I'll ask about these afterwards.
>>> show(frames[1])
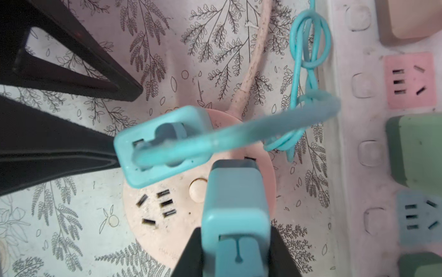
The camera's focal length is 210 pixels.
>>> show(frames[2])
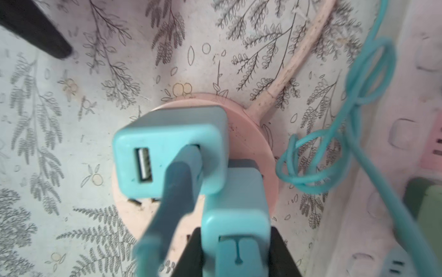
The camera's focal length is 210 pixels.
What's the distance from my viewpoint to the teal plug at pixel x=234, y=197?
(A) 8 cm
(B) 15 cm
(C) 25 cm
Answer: (A)
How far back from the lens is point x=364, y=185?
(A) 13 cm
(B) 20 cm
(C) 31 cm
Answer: (A)
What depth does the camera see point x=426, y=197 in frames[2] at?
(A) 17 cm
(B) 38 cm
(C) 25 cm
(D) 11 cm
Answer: (D)
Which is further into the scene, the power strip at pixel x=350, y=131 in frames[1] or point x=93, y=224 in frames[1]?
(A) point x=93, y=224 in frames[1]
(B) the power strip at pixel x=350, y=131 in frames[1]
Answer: (A)
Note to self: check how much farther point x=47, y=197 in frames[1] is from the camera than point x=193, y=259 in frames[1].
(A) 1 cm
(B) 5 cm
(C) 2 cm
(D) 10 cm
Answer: (D)
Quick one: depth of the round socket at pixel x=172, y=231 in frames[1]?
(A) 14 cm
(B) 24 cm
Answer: (A)
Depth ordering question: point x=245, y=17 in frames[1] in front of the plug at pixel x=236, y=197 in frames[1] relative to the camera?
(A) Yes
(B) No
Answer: (B)
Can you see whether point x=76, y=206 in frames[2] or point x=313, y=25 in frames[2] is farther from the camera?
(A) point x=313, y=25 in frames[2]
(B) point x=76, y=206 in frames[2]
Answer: (B)
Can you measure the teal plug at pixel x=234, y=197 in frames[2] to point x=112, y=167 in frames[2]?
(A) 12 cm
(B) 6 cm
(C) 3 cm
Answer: (A)
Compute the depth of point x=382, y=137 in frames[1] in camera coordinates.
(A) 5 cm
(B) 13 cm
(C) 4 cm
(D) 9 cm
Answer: (B)
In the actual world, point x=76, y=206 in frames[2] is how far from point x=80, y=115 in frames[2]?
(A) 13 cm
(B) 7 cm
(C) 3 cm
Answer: (B)
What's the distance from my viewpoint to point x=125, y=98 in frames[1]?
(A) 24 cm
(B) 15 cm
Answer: (B)
